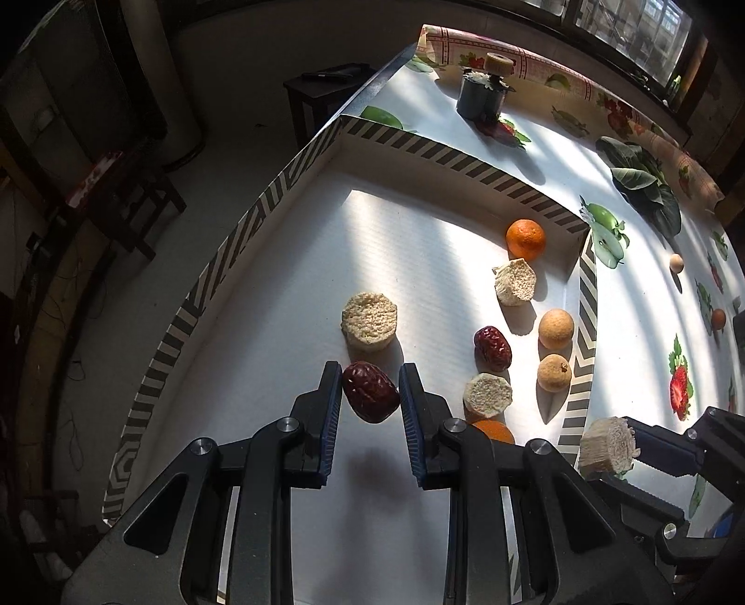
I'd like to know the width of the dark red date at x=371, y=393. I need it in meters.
Close to 0.027 m.
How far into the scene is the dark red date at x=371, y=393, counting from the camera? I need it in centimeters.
I'd estimate 11.2 cm.
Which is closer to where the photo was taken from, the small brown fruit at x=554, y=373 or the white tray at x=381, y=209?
The small brown fruit.
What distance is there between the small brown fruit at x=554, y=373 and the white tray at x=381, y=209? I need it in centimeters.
I get 16.0 cm.
